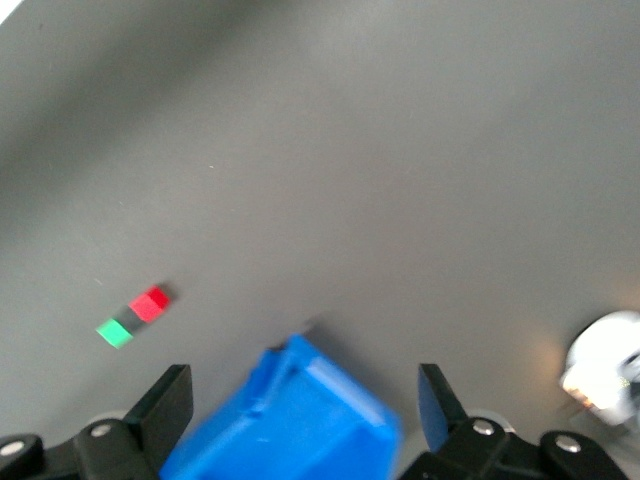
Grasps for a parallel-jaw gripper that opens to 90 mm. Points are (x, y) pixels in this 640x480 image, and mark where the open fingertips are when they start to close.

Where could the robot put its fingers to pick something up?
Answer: [[129, 287], [174, 316]]

